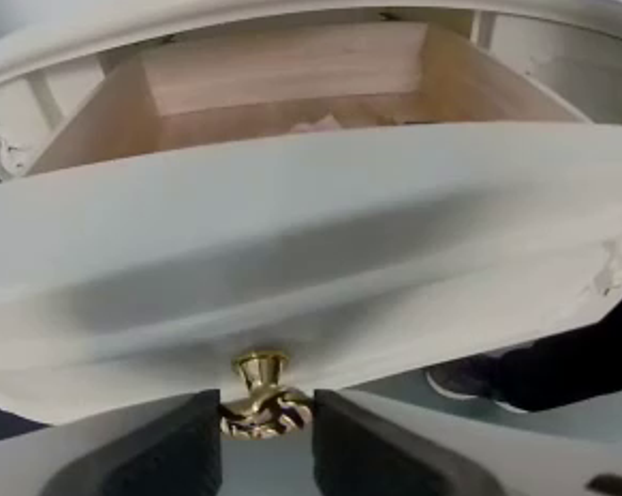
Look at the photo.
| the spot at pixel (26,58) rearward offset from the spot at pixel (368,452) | 8.2 cm |
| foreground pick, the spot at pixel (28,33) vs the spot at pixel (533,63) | the spot at pixel (28,33) |
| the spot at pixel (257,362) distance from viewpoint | 11.2 cm |
